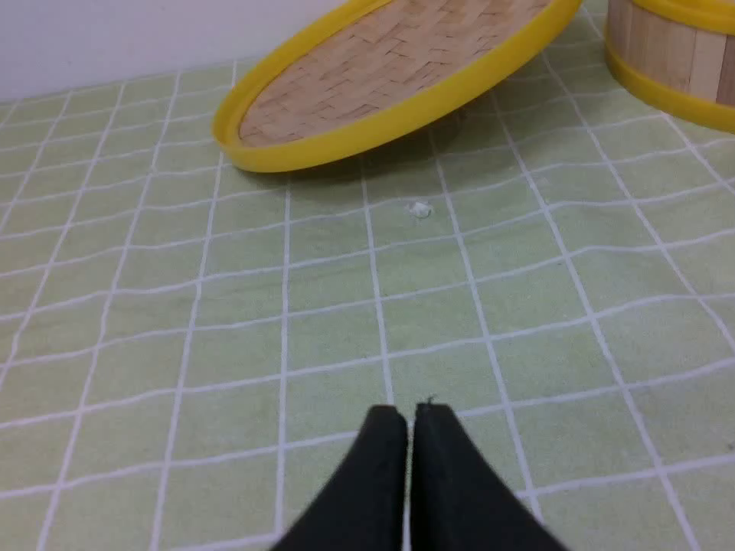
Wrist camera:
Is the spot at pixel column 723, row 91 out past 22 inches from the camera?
No
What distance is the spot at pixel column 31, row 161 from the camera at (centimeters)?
About 52.4 centimeters from the camera.
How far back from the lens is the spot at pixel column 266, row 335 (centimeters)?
34.2 centimeters from the camera.
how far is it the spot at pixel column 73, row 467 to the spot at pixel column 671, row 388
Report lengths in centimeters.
Roughly 25.3 centimeters in a straight line.
